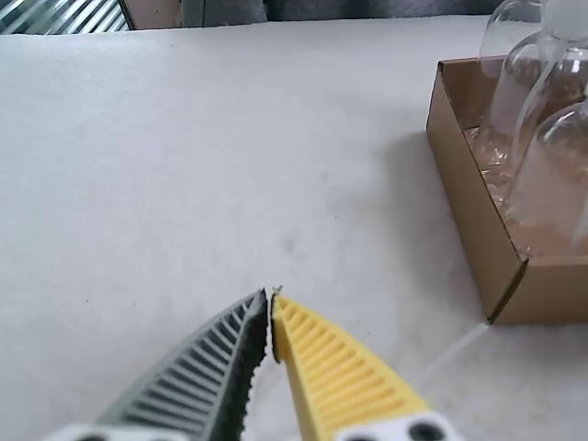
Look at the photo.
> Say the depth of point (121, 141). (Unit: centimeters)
About 39.3 centimeters from the camera.
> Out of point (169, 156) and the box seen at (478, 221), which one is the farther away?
It's point (169, 156).
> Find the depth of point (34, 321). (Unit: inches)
Approximately 10.7 inches.
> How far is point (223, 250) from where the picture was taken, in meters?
About 0.299 meters.
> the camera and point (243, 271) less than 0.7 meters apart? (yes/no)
Yes.
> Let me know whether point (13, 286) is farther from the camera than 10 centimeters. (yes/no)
Yes.
